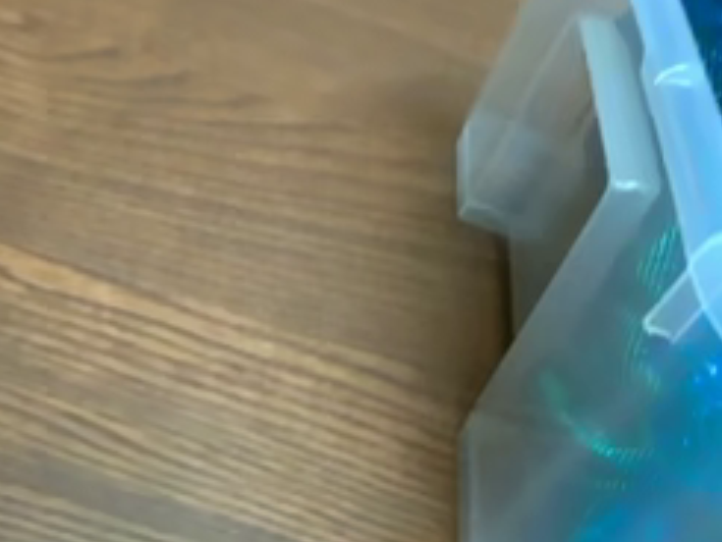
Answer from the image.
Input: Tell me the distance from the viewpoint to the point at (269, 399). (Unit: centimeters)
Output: Roughly 28.7 centimeters.
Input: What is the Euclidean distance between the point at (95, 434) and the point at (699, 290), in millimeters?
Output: Roughly 158 millimeters.
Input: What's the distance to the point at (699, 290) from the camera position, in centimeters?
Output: 17.6 centimeters or so.
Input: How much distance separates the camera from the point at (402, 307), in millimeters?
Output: 337 millimeters, roughly.
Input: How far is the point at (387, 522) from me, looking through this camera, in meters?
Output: Around 0.275 meters.
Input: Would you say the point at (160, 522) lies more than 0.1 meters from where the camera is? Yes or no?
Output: yes
